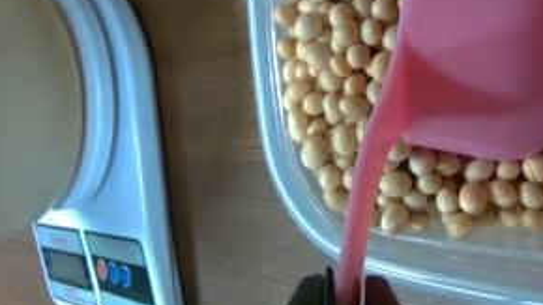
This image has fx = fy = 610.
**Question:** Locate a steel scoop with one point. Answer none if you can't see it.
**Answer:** none

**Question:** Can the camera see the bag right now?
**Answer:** No.

